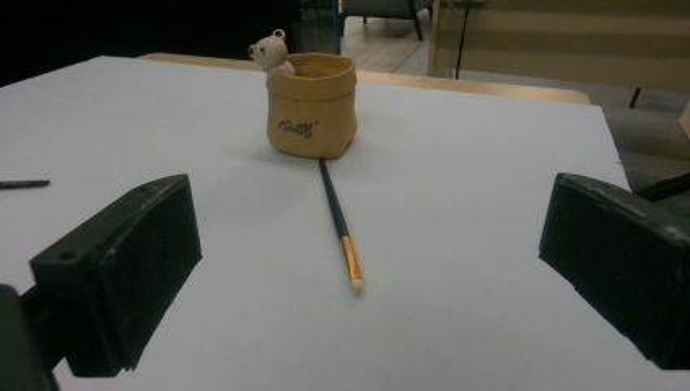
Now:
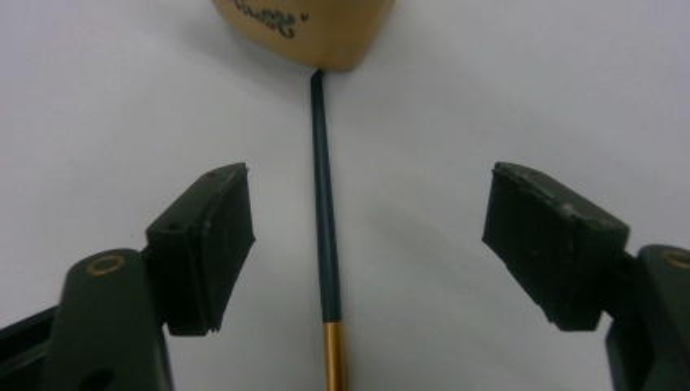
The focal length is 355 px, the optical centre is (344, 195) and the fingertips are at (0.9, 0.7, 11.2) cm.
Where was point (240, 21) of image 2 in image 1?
[284, 138]
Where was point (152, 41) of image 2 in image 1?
[234, 160]
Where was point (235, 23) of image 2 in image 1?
[280, 142]
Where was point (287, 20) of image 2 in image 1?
[308, 127]
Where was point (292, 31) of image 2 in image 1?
[310, 133]
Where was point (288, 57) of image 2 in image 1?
[306, 155]
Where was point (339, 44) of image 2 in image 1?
[333, 138]
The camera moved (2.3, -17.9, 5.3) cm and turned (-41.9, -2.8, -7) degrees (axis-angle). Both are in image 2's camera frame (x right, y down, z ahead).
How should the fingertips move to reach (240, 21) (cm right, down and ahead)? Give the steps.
Match in image 1: (284, 138)
Lens distortion: small
Without the rotation = (284, 138) rotated by (41.9, 2.8, 7) degrees = (308, -253)
Parallax in y = -253 - 21 = -274 px
Pixels from centre = -253 - 195 = -448 px
Depth = (focal length * move down - pixels from centre * move ahead) / parallax = (355 * (-17.9) - (-448) * 5.3) / (-274) = (-6354.5 - (-2374.4)) / (-274) = -3980.1 / (-274) = 14.5 cm
Right of the camera = (x - centre x) * depth / focal length = (240 - 344) * 14.5 / 355 = -4.2 cm
Down from the camera = (y - centre y) * depth / focal length = (21 - 195) * 14.5 / 355 = -7.1 cm
From the fingertips = (right, down, depth) - fingertips = (-4.2, -7.1, 14.5) - (0.9, 0.7, 11.2) = (-5.1, -7.8, 3.3) cm
Between the fingers? no
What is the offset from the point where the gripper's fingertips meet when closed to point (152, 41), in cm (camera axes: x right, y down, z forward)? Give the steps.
Match in image 1: (234, 160)
Lens distortion: small
Without the rotation = (234, 160) rotated by (41.9, 2.8, 7) degrees = (234, -211)
Parallax in y = -211 - 41 = -252 px
Pixels from centre = -211 - 195 = -406 px
Depth = (focal length * move down - pixels from centre * move ahead) / parallax = (355 * (-17.9) - (-406) * 5.3) / (-252) = (-6354.5 - (-2151.8)) / (-252) = -4202.7 / (-252) = 16.7 cm
Right of the camera = (x - centre x) * depth / focal length = (152 - 344) * 16.7 / 355 = -9.0 cm
Down from the camera = (y - centre y) * depth / focal length = (41 - 195) * 16.7 / 355 = -7.2 cm
From the fingertips = (right, down, depth) - fingertips = (-9.0, -7.2, 16.7) - (0.9, 0.7, 11.2) = (-9.9, -7.9, 5.5) cm
Between the fingers? no
